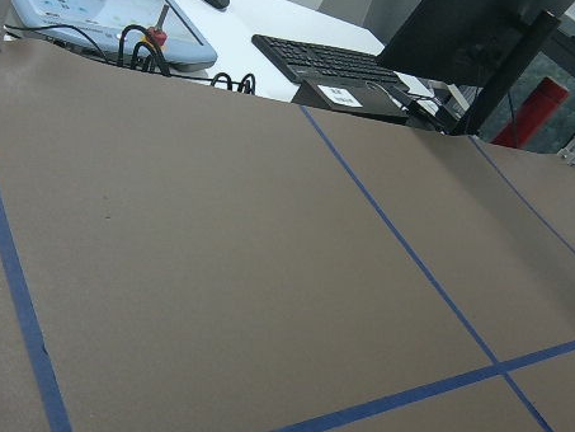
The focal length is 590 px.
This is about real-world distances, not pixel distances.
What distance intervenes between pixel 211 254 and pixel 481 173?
60.7cm

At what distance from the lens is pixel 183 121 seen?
1.900 ft

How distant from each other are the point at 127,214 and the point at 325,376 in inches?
7.38

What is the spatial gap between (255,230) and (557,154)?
3.278 feet

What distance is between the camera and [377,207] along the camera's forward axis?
0.661m

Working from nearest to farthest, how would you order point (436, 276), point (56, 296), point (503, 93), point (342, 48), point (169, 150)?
1. point (56, 296)
2. point (169, 150)
3. point (436, 276)
4. point (503, 93)
5. point (342, 48)

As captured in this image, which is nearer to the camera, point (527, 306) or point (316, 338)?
point (316, 338)

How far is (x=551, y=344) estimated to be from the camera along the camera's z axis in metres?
0.631

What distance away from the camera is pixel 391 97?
120.1 cm

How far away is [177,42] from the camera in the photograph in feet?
2.874

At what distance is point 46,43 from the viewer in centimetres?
54.3

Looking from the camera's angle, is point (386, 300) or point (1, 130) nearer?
point (1, 130)

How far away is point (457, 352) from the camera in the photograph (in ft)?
1.735

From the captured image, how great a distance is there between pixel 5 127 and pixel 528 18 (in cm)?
101.7

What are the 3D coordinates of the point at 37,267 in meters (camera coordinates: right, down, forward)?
(-0.153, 0.032, 0.364)

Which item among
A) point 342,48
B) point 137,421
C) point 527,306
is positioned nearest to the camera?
point 137,421

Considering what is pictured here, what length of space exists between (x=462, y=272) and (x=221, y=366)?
0.357 metres

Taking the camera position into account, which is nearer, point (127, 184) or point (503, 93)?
point (127, 184)

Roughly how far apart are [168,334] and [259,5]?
3.649 feet

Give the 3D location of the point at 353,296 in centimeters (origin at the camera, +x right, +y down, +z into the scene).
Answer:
(5.7, 7.0, 51.2)

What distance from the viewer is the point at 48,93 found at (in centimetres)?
49.8

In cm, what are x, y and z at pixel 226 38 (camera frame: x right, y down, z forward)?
(-11.3, -33.0, 109.0)

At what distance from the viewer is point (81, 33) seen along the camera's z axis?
754 millimetres
